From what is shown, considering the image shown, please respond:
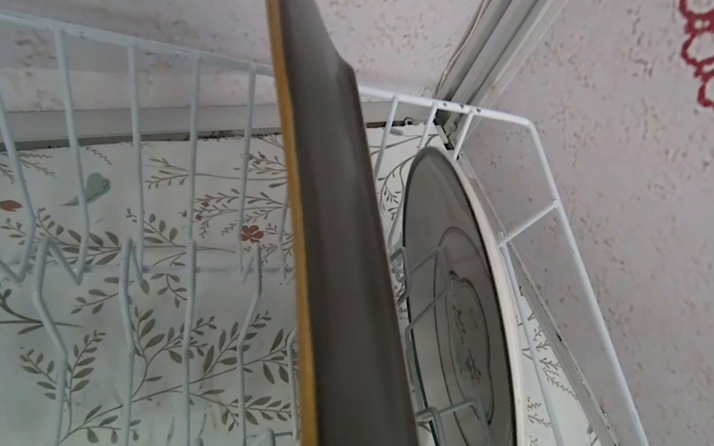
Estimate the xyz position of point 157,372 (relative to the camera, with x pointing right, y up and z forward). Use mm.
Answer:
(-105, -77, 272)

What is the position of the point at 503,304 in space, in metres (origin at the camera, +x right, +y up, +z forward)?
(0.050, -0.026, 0.153)

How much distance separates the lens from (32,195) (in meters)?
0.305

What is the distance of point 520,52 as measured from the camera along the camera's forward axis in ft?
1.434

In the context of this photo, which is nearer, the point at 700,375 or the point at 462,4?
the point at 700,375

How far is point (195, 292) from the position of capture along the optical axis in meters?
0.302

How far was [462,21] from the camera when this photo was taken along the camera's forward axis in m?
0.448

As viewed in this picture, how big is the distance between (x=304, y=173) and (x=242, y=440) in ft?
0.719

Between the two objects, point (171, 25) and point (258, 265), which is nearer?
point (258, 265)

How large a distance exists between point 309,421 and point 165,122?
34.1 cm

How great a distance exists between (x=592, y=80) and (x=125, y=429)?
0.398 meters

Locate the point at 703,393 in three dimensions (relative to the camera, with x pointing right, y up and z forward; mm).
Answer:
(275, -126, 328)

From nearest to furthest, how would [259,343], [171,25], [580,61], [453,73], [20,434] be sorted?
[20,434] < [259,343] < [171,25] < [580,61] < [453,73]

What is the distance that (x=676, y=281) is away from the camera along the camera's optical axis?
338mm

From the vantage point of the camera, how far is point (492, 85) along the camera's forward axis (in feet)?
1.533

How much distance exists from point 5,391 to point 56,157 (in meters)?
0.133

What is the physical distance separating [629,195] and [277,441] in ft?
1.042

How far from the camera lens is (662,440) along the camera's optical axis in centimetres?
36.2

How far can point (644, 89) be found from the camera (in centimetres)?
34.6

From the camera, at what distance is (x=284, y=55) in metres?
0.096

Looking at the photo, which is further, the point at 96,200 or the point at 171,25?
the point at 171,25

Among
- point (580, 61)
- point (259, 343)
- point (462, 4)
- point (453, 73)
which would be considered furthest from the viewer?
point (453, 73)

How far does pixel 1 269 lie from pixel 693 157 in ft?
1.422
